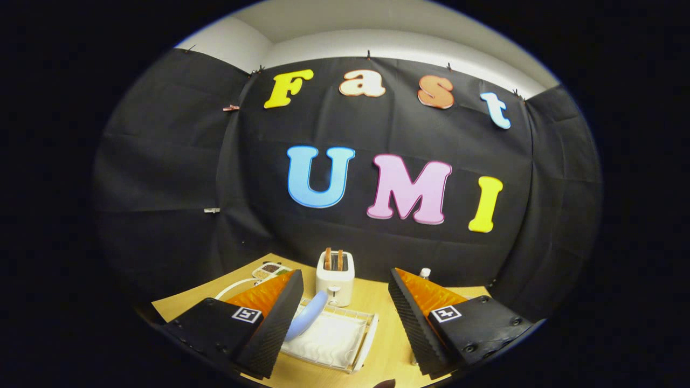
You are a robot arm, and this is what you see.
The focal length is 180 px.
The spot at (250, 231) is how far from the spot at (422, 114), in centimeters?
about 114.1 cm
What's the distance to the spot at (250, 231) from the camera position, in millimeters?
about 889 mm
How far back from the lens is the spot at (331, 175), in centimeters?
about 77.8 cm
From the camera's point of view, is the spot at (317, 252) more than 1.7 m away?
no
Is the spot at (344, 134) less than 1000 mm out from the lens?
yes
